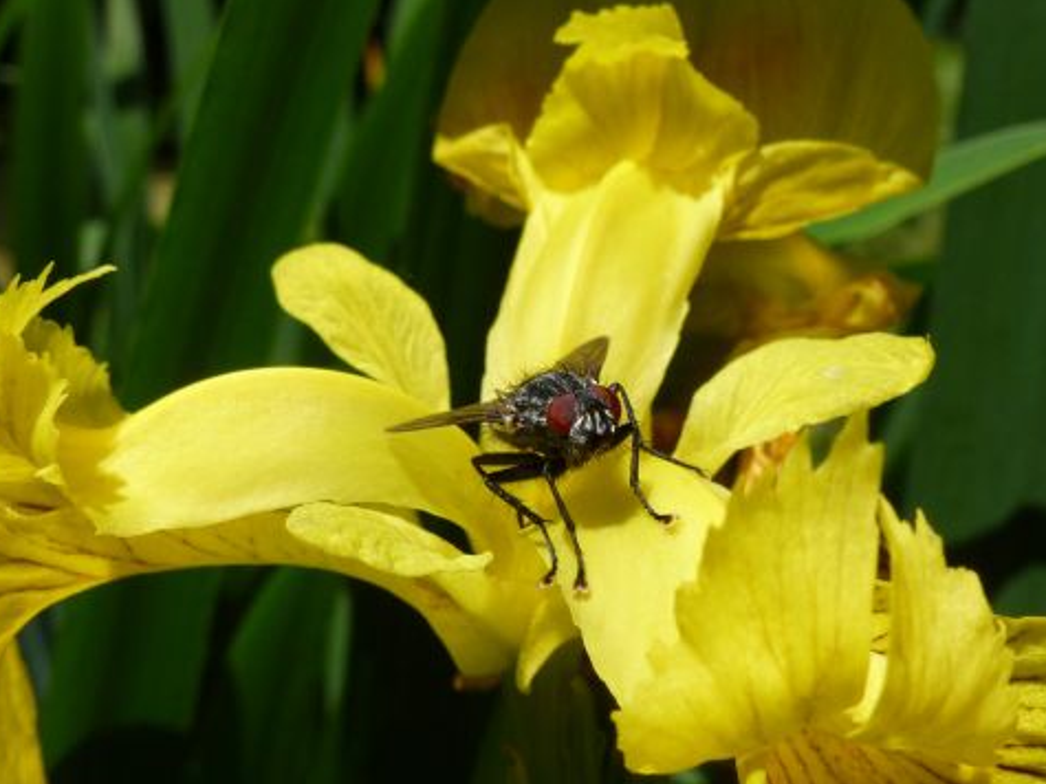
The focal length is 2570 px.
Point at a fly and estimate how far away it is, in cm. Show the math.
Position in the image: (556, 439)
Opposite edges: (388, 430), (696, 467)
Size in pixels = sqrt((696 - 388)**2 + (467 - 430)**2) = 310 px
Real size ~ 1.6 cm
Depth = focal length * real size / size in pixels = 2570 * 1.6 / 310 = 13.3 cm
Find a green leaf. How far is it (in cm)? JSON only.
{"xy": [970, 170], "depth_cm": 16.4}
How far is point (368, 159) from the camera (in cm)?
18.5
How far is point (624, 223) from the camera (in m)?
0.153
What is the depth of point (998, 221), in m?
0.174
